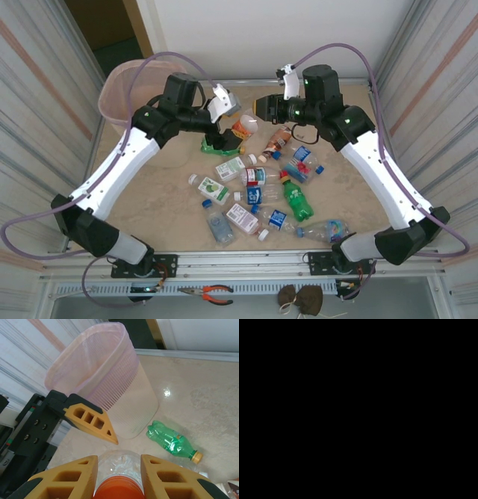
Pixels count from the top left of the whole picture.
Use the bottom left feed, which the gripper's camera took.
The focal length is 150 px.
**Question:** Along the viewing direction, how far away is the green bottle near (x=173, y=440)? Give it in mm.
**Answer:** I'd say 396 mm.

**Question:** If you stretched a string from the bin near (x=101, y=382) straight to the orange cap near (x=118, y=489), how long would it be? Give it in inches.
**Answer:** Straight line: 10.0 in.

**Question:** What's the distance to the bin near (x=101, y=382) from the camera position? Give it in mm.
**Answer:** Estimated at 305 mm.

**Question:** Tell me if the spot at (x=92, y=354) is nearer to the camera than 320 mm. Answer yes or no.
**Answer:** no

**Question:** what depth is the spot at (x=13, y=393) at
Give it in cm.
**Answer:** The spot at (x=13, y=393) sits about 60.3 cm away.

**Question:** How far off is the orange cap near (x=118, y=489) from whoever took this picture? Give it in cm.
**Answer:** I'd estimate 7.1 cm.

